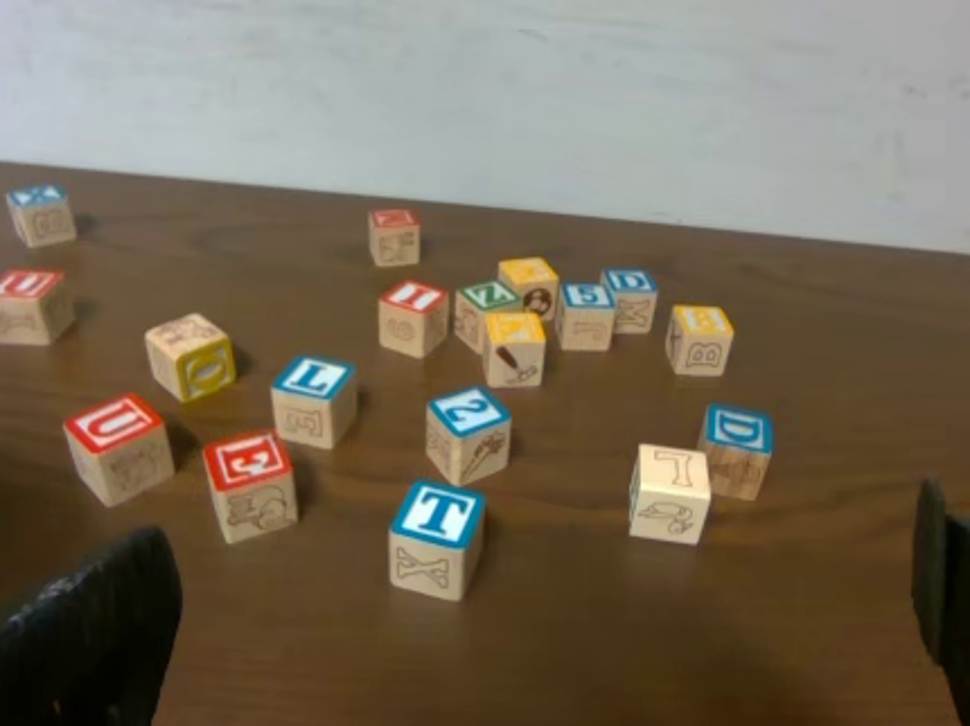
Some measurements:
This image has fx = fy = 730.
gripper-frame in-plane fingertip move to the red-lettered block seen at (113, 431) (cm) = 17.9 to the left / 9.5 down
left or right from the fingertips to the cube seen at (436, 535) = left
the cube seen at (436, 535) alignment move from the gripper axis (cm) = 4.0 to the left / 11.4 down
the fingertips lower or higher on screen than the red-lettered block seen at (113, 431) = lower
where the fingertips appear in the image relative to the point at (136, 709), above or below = above
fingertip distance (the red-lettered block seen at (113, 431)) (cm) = 27.5
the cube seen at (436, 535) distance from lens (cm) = 27.3
